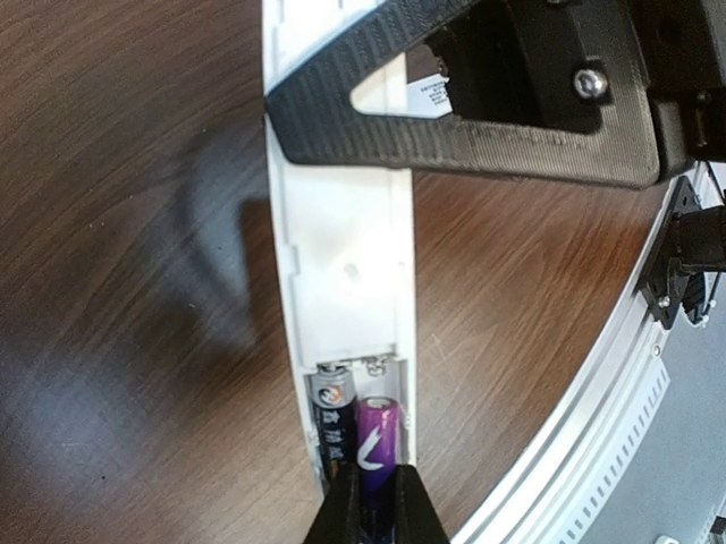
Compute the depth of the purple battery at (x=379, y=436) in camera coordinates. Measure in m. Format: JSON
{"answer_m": 0.084}
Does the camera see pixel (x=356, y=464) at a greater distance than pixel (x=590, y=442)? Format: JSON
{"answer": false}
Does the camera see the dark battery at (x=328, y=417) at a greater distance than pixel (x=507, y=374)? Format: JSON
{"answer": false}
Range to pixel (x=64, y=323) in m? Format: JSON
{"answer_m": 0.151}
